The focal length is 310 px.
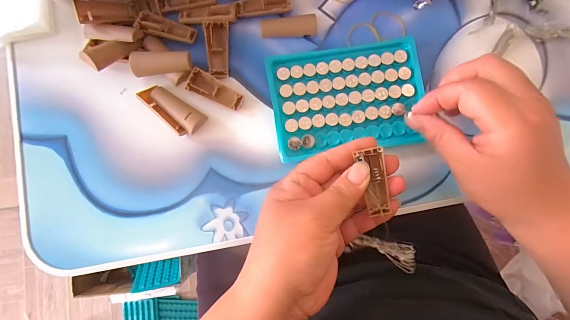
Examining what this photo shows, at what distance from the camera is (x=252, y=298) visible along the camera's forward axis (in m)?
0.184

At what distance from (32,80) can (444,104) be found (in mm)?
343

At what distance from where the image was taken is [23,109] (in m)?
0.272

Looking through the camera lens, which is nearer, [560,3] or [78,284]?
[560,3]

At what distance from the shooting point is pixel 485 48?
0.928 ft

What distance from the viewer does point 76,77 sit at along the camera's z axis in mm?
279

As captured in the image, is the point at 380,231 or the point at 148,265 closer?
the point at 380,231

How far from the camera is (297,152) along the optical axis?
26.5cm

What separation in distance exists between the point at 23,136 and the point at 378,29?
32.6 cm

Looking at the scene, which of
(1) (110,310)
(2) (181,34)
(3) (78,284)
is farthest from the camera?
(1) (110,310)

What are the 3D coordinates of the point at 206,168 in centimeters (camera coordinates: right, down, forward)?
(-6.8, 0.7, 27.0)

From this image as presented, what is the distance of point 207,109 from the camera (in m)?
0.274

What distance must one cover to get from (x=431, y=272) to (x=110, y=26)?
369 mm

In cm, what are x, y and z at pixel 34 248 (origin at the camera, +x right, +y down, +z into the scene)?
(-20.9, 7.4, 25.9)

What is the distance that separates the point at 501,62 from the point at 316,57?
138mm

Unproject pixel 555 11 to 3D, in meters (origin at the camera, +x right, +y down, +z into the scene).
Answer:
(0.250, -0.137, 0.287)

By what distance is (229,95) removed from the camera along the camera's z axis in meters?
0.271

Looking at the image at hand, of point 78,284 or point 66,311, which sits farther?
point 66,311

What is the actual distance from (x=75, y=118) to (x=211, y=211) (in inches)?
5.79

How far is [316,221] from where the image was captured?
19.4 cm

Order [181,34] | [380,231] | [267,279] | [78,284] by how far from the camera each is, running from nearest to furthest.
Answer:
[267,279] < [181,34] < [380,231] < [78,284]

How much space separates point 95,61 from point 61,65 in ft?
0.196

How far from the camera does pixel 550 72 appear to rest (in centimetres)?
28.6
